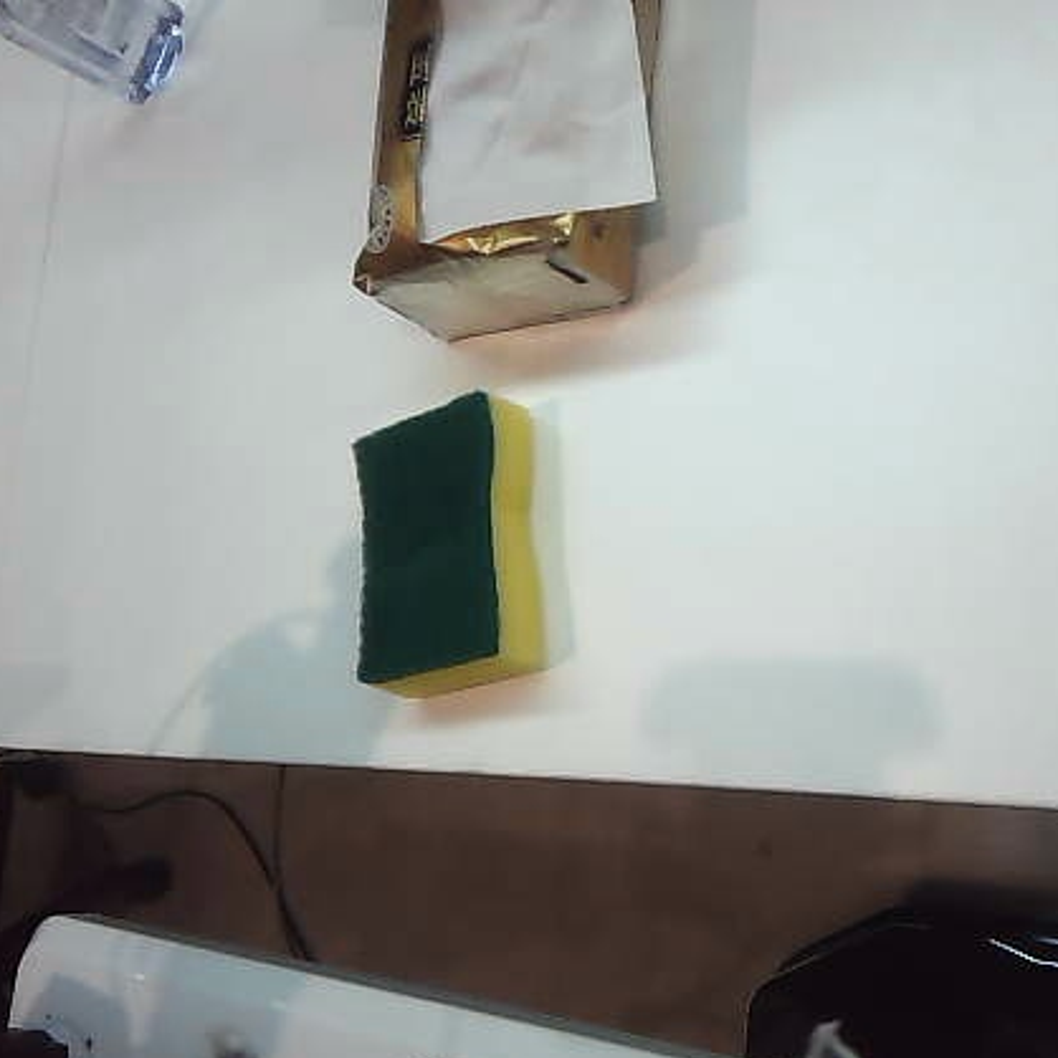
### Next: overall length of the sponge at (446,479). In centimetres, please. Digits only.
10.7

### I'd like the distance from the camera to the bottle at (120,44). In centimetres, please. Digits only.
63.8

